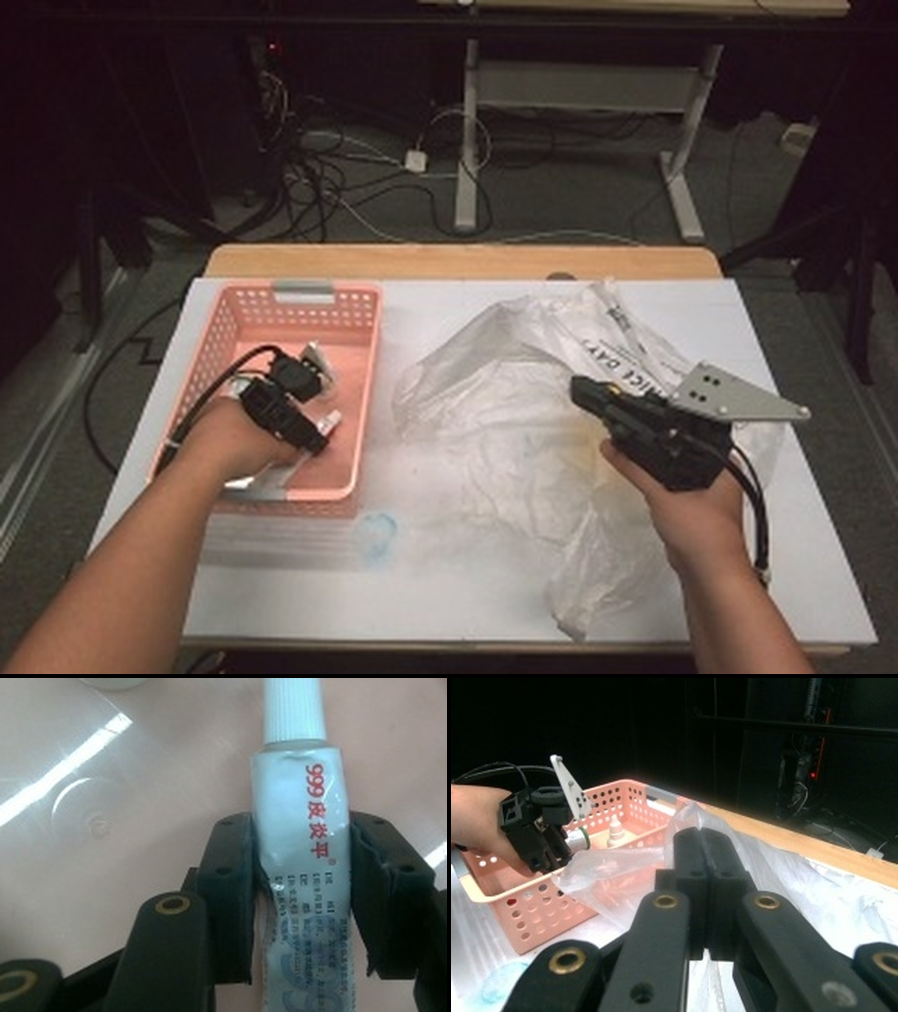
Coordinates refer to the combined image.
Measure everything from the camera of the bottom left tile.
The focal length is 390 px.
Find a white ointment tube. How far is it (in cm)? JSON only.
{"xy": [303, 809], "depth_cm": 8.2}
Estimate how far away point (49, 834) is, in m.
0.105
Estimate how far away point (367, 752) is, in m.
0.106
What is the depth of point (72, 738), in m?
0.102
